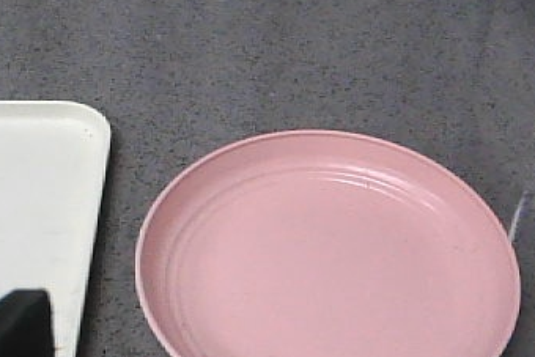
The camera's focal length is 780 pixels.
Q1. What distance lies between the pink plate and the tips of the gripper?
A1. about 12.0 in

